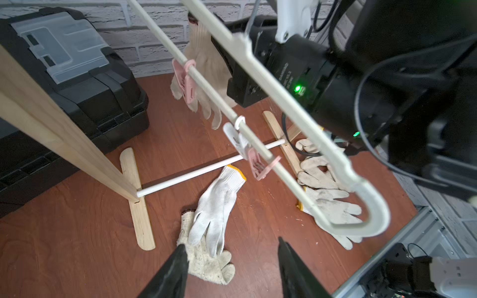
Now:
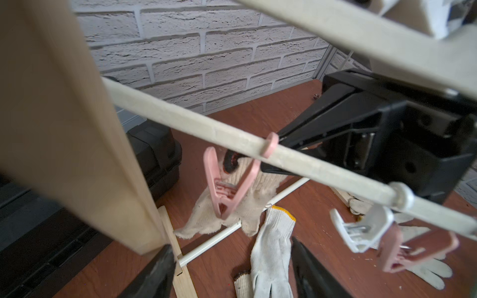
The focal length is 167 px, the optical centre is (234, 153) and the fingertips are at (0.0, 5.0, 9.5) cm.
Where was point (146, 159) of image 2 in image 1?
[106, 101]
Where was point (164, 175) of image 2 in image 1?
[128, 119]
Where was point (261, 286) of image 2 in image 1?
[201, 221]
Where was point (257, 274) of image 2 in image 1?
[200, 212]
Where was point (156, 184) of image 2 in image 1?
[120, 125]
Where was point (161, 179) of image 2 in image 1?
[125, 122]
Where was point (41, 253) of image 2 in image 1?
[11, 160]
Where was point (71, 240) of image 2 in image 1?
[39, 156]
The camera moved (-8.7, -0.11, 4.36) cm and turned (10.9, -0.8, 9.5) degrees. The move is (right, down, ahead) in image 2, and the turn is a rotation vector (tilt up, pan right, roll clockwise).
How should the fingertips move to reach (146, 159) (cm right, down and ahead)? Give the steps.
Same point in image 1: (106, 101)
Lens distortion: small
Without the rotation = (106, 101) rotated by (-10.9, 0.8, -9.5) degrees = (109, 155)
Parallax in x = 109 − 146 = -37 px
Pixels from centre = 109 − 234 = -125 px
Depth = (focal length × move right − pixels from centre × move ahead) ÷ parallax = (167 × (-8.7) − (-125) × 4.36) ÷ (-37) = (-1452.9 − (-545)) ÷ (-37) = -907.9 ÷ (-37) = 24.5 cm
Right of the camera = (x − centre x) × depth ÷ focal length = (146 − 234) × 24.5 ÷ 167 = -12.9 cm
Down from the camera = (y − centre y) × depth ÷ focal length = (159 − 153) × 24.5 ÷ 167 = 0.9 cm
From the fingertips = (right, down, depth) − fingertips = (-12.9, 0.9, 24.5) − (0.0, 5.0, 9.5) = (-12.9, -4.1, 15.0) cm
Between the fingers? no
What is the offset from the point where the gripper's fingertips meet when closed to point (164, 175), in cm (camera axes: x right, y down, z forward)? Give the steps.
Same point in image 1: (128, 119)
Lens distortion: small
Without the rotation = (128, 119) rotated by (-10.9, 0.8, -9.5) degrees = (131, 169)
Parallax in x = 131 − 164 = -33 px
Pixels from centre = 131 − 234 = -103 px
Depth = (focal length × move right − pixels from centre × move ahead) ÷ parallax = (167 × (-8.7) − (-103) × 4.36) ÷ (-33) = (-1452.9 − (-449.08)) ÷ (-33) = -1003.82 ÷ (-33) = 30.4 cm
Right of the camera ≈ -12.7 cm
Down from the camera ≈ 3.7 cm
From the fingertips = (right, down, depth) − fingertips = (-12.7, 3.7, 30.4) − (0.0, 5.0, 9.5) = (-12.7, -1.3, 20.9) cm
Between the fingers? no
